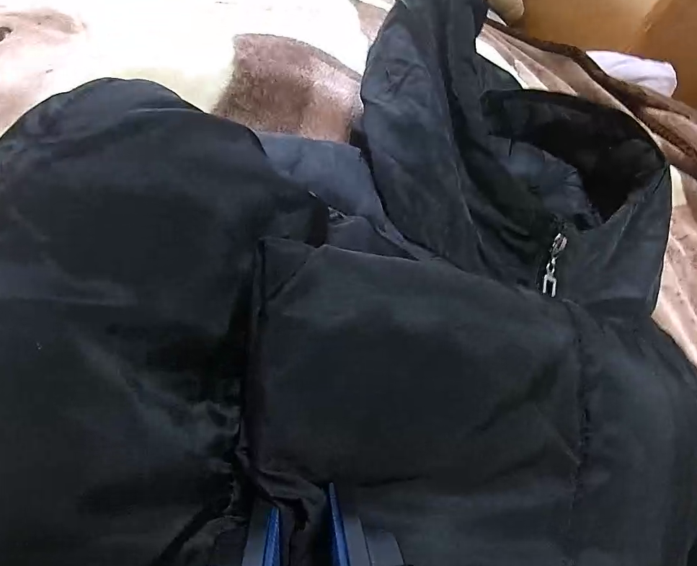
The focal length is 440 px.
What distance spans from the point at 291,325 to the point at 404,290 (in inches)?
1.30

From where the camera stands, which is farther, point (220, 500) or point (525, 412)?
point (525, 412)

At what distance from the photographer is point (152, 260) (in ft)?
0.309

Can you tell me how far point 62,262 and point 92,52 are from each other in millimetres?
247

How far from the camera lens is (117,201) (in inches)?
3.58

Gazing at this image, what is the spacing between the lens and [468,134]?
0.231 meters

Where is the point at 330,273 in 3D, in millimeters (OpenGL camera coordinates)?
(-5, 2, -117)

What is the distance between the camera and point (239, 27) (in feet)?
1.094

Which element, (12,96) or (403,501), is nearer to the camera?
(403,501)

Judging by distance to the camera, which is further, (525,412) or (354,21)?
(354,21)

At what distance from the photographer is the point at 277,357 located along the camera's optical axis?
0.105 meters

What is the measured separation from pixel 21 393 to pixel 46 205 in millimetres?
43

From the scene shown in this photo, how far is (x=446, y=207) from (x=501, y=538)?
0.469 feet

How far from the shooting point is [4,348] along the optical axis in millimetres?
72

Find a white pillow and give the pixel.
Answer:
[638,67]

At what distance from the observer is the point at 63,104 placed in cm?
9.6

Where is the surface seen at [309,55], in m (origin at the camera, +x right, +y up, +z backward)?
(-0.026, 0.186, -0.324)

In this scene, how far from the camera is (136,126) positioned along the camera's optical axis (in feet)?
0.321
